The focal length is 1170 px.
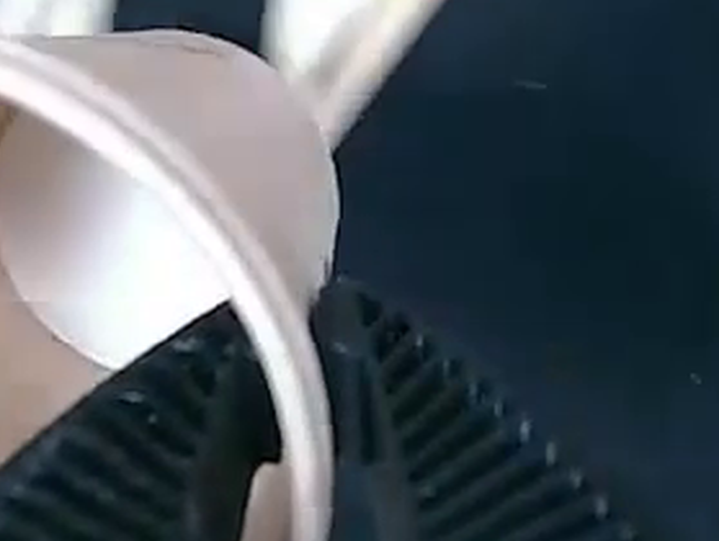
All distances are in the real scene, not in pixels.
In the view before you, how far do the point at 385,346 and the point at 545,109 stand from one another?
9.9 centimetres

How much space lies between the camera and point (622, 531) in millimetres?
96

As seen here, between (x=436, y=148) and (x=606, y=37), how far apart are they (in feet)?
0.12

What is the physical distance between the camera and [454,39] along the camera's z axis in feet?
0.67

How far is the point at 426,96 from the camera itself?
0.21 meters

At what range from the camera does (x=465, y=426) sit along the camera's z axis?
0.360 feet

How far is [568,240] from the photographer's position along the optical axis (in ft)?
0.73

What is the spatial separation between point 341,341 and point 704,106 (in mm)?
114

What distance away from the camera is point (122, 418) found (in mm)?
110

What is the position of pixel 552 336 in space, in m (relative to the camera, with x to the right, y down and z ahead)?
(0.038, 0.013, 0.233)

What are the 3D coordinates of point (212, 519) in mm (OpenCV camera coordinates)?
(-13, 23, 110)

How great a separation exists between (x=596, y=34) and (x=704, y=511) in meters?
0.11

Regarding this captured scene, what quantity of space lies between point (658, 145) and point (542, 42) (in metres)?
0.03

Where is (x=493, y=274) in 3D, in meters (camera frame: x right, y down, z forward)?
(0.026, 0.001, 0.227)

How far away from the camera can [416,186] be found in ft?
0.71

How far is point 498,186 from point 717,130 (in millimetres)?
41

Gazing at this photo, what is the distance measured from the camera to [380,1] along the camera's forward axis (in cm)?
20.0

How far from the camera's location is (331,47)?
204 millimetres
